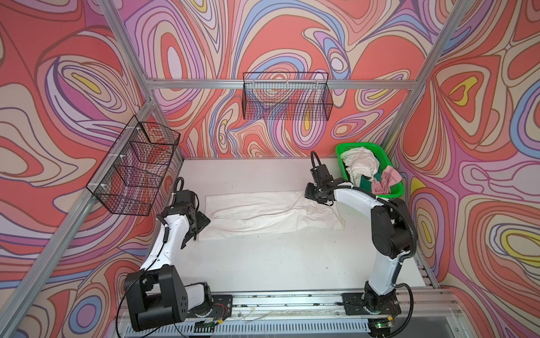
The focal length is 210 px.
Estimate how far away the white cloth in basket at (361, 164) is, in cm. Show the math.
True span ≈ 18.0 cm
Opposite edges: (343, 164), (379, 164)
Span in the image = 379 − 343 = 36 px
Depth = focal length × true span / span in the image = 210 × 18.0 / 36 = 105.0 cm
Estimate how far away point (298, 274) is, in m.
0.825
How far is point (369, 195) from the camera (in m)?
0.604
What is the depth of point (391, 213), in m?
0.563
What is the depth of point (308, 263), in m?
0.842
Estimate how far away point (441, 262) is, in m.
0.826
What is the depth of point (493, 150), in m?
0.620
